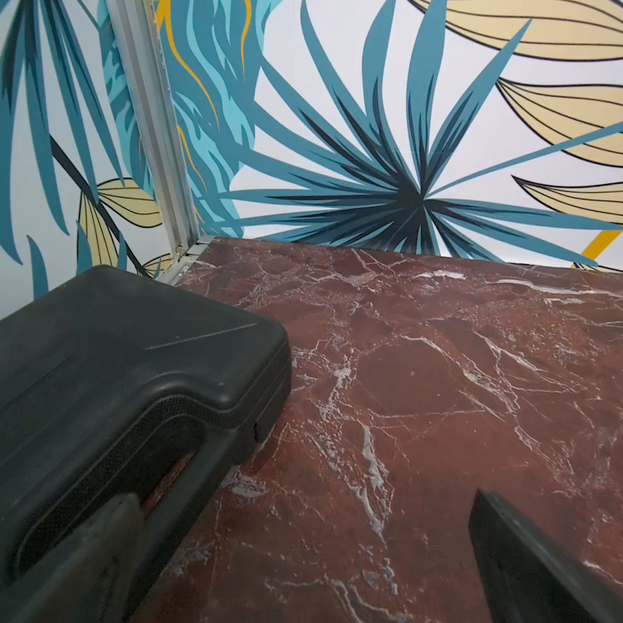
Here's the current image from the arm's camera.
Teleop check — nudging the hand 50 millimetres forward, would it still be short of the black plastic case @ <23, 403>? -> Yes.
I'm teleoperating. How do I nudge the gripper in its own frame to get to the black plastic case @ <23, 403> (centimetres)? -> Left by 14.7 centimetres, down by 3.6 centimetres and forward by 8.0 centimetres.
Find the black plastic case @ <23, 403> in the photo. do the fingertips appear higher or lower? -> Lower.
